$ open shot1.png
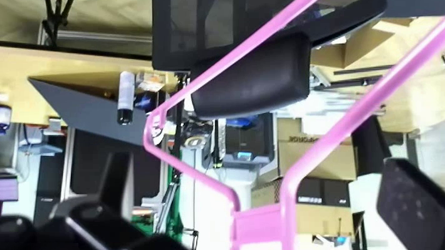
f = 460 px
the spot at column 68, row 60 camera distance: 1.5 m.
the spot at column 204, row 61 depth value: 1.0 m.
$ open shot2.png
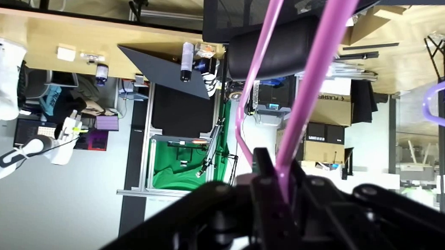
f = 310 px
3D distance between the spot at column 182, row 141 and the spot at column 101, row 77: 1.1 m.
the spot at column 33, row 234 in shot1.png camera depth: 0.1 m.
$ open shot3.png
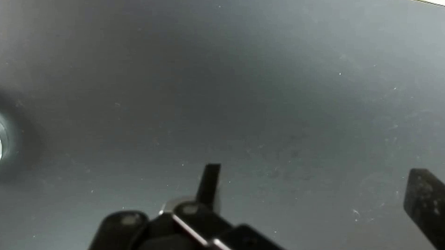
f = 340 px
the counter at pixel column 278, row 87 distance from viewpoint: 0.6 m.
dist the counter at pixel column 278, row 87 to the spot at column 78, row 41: 0.3 m.
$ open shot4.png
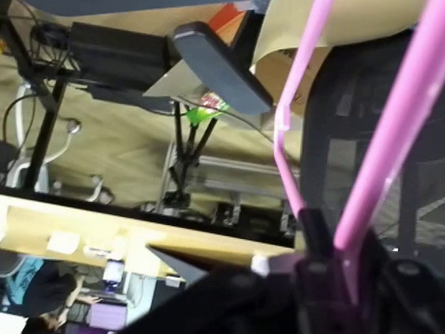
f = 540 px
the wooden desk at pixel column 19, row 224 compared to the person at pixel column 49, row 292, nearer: The wooden desk.
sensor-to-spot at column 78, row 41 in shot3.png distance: 0.5 m.
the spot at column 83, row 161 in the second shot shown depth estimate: 4.0 m.
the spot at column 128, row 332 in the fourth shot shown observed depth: 0.1 m.
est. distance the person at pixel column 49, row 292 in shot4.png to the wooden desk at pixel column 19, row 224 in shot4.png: 1.9 m.
